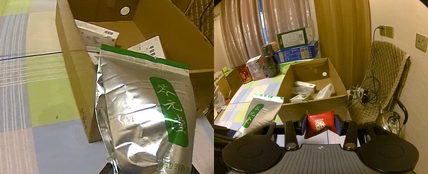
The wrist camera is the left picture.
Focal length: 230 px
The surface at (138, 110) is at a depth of 139 mm.
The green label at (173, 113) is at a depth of 136 mm.
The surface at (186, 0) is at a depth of 1033 mm.
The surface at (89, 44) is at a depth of 475 mm.
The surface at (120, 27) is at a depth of 570 mm.
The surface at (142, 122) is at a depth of 135 mm.
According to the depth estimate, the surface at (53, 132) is 341 mm from the camera.
